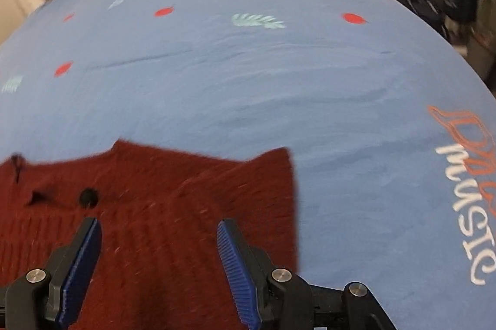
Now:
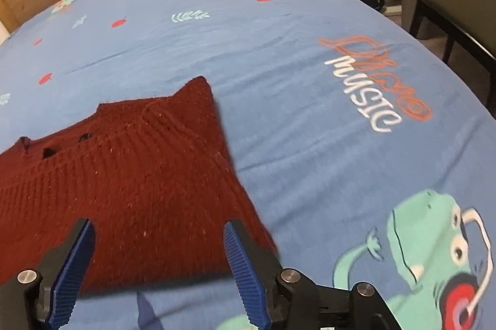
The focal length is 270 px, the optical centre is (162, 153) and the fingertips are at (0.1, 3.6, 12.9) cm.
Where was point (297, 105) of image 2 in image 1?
[401, 220]
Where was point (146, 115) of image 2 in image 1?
[180, 204]
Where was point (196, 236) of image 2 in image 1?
out of view
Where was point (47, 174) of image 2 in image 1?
[26, 247]
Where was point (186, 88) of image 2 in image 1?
[256, 167]
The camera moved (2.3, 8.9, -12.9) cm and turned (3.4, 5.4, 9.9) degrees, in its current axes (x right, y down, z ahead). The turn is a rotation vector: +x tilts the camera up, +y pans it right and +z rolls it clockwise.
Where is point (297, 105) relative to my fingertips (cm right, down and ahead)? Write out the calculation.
Match in image 1: (401, 220)
Lens distortion: too large to triangulate
Depth by eye: about 29.2 cm
Right of the camera: about 16.3 cm
Down from the camera: about -5.8 cm
From the fingertips = (right, down, depth) - fingertips = (16.3, -5.8, 29.2) - (0.1, 3.6, 12.9) = (16.2, -9.4, 16.3) cm
Between the fingers? no
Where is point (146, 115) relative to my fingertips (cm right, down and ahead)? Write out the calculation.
Match in image 1: (180, 204)
Lens distortion: small
Corrected for the turn = (180, 204) rotated by (-3.4, -5.4, -9.9) degrees = (165, 219)
Disparity in y = 219 - 115 = 104 px
Pixels from centre = 219 - 153 = 66 px
Depth = (focal length * move down - pixels from centre * move ahead) / disparity = (270 * 8.9 - 66 * (-12.9)) / 104 = (2403 - (-851.4)) / 104 = 3254.4 / 104 = 31.3 cm
Right of the camera = (x - centre x) * depth / focal length = (146 - 162) * 31.3 / 270 = -1.9 cm
Down from the camera = (y - centre y) * depth / focal length = (115 - 153) * 31.3 / 270 = -4.4 cm
From the fingertips = (right, down, depth) - fingertips = (-1.9, -4.4, 31.3) - (0.1, 3.6, 12.9) = (-2.0, -8.0, 18.4) cm
Between the fingers? no
